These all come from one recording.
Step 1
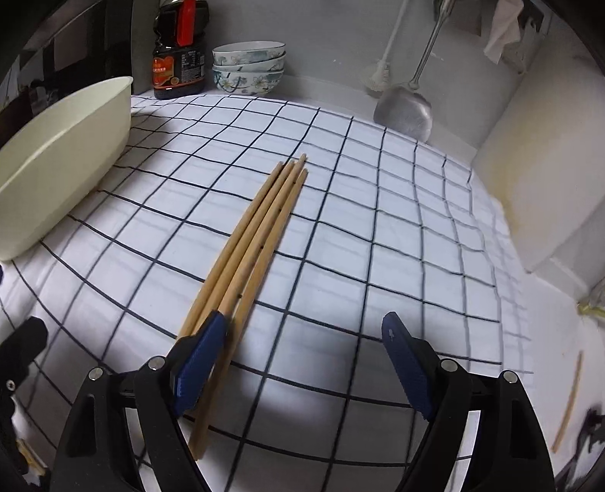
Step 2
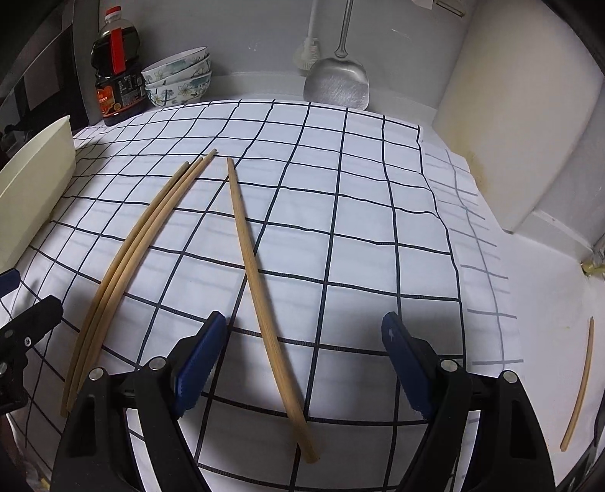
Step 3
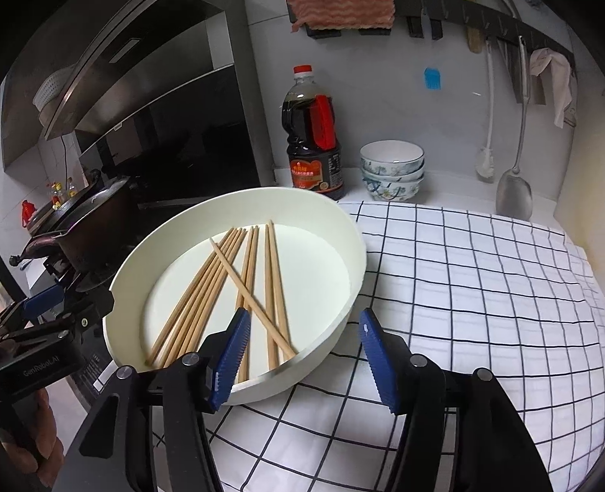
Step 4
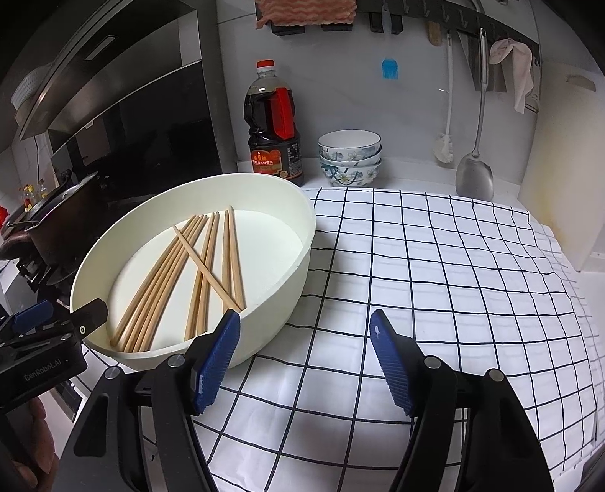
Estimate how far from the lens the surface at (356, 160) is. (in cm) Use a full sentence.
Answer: Along the camera's viewing axis, the surface at (356, 160) is 37.0 cm out.
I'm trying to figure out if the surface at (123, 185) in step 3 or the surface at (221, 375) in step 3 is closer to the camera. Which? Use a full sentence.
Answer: In the comparison between the surface at (123, 185) in step 3 and the surface at (221, 375) in step 3, the closer to the camera is the surface at (221, 375) in step 3.
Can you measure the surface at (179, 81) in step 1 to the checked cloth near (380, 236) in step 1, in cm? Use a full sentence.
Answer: The 3D distance between the surface at (179, 81) in step 1 and the checked cloth near (380, 236) in step 1 comes to 40.8 cm.
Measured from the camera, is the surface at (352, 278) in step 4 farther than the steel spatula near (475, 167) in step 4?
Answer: No
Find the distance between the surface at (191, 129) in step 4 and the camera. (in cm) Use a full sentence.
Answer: From the look of it, the surface at (191, 129) in step 4 is 41.5 cm from the camera.
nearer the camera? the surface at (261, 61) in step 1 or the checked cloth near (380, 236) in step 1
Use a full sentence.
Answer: Of the surface at (261, 61) in step 1 and the checked cloth near (380, 236) in step 1, the lower depth value goes to the checked cloth near (380, 236) in step 1.
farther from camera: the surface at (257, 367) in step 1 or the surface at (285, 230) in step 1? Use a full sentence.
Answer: Of the surface at (257, 367) in step 1 and the surface at (285, 230) in step 1, the one with the larger depth is the surface at (285, 230) in step 1.
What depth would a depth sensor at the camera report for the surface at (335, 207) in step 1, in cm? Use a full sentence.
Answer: From the lens, the surface at (335, 207) in step 1 is about 19.7 cm away.
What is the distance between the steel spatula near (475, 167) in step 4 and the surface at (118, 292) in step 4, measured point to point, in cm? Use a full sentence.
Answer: Between the steel spatula near (475, 167) in step 4 and the surface at (118, 292) in step 4, the distance is 61.7 cm.
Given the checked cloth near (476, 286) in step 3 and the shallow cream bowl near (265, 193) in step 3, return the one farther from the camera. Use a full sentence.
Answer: From the camera's viewpoint, the farther of the checked cloth near (476, 286) in step 3 and the shallow cream bowl near (265, 193) in step 3 is the shallow cream bowl.
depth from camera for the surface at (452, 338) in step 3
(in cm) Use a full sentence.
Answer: In camera coordinates, the surface at (452, 338) in step 3 has a depth of 19.2 cm.
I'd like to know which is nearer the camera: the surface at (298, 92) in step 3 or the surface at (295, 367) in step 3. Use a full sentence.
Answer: Looking at the surface at (298, 92) in step 3 and the surface at (295, 367) in step 3, what sits nearer the lens is the surface at (295, 367) in step 3.
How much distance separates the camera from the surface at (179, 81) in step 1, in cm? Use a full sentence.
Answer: Measured from the camera, the surface at (179, 81) in step 1 is 29.4 cm away.
